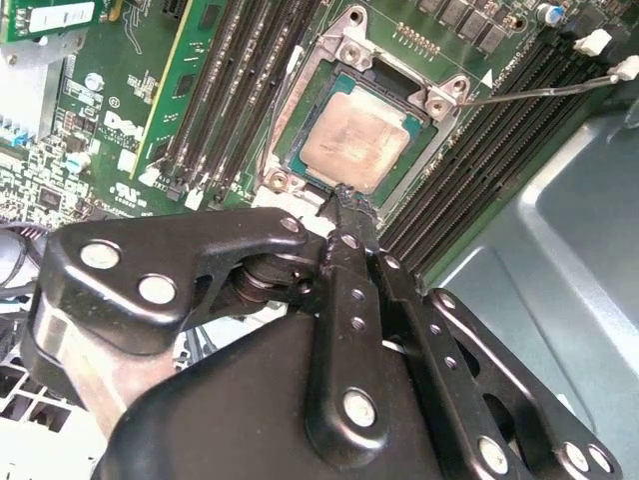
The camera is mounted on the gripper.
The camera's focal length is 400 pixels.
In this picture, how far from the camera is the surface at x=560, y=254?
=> About 173 mm.
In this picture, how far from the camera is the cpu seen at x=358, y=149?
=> About 191 mm.
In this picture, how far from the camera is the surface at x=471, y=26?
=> About 161 mm.
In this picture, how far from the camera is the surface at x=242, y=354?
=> About 68 mm.
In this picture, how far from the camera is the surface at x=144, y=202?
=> About 221 mm.
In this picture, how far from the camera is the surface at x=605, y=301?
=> About 146 mm.
